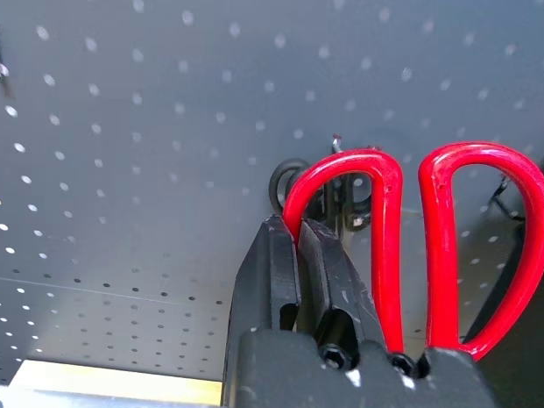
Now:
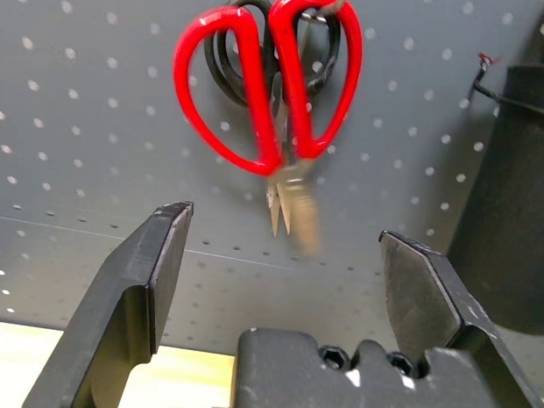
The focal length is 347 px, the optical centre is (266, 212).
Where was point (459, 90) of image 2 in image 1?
[481, 200]
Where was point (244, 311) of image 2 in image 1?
hidden
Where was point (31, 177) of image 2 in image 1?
[65, 252]
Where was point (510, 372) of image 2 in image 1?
on the gripper
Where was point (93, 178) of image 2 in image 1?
[127, 254]
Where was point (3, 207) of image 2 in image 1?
[36, 274]
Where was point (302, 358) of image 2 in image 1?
on the gripper
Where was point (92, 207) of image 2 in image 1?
[124, 276]
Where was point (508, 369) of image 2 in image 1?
on the gripper
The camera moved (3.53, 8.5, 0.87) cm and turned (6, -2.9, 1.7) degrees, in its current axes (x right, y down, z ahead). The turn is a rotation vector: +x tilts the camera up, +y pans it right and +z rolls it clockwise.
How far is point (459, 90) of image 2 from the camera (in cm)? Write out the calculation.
In image 1: (481, 200)
Lens distortion: small
Corrected for the turn = (481, 200) rotated by (-6, 2.9, -1.7) degrees = (506, 230)
Shift in y = 230 − 90 = 140 px
Pixels from centre = 230 − 212 = 18 px
Depth = (focal length × move down − pixels from centre × move ahead) / shift = (347 × 8.5 − 18 × 0.87) / 140 = (2949.5 − 15.66) / 140 = 2933.84 / 140 = 21.0 cm
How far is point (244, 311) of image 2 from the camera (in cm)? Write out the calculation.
In image 1: hidden, so can't triangulate
Estimated depth ≈ 31.5 cm
